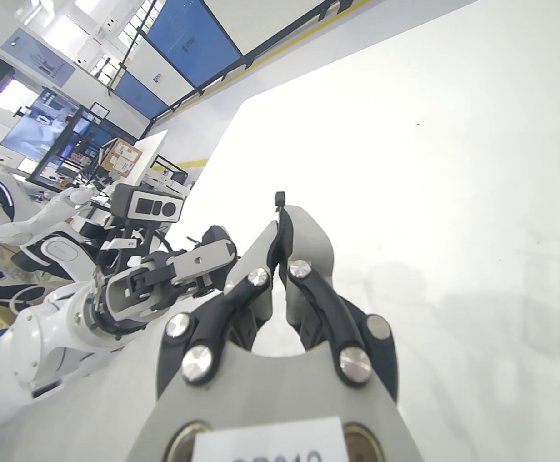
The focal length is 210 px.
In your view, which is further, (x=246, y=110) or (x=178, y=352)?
(x=246, y=110)

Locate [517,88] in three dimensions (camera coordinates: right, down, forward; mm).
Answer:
(266, -160, 198)

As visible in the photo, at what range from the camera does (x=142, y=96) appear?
3795 millimetres

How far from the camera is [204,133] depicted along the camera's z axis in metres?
2.63

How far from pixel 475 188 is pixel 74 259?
169.1 cm

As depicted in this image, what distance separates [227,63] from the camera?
2.69m

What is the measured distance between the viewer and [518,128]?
0.19 m

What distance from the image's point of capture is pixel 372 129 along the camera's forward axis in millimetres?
301

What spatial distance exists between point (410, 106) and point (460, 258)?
23.1cm

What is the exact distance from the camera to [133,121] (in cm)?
415.8

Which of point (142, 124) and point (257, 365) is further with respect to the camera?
point (142, 124)

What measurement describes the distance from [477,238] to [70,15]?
18.943ft

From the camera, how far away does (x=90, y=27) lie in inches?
131.53

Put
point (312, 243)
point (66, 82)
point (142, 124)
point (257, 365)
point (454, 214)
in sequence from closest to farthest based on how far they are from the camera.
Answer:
1. point (257, 365)
2. point (312, 243)
3. point (454, 214)
4. point (66, 82)
5. point (142, 124)

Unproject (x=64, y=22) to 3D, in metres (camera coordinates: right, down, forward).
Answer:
(-3.421, -3.327, 3.186)

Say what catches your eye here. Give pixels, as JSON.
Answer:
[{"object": "thin black zip tie", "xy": [280, 200]}]

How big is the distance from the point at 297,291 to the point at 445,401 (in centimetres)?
17.4

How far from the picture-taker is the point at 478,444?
138mm
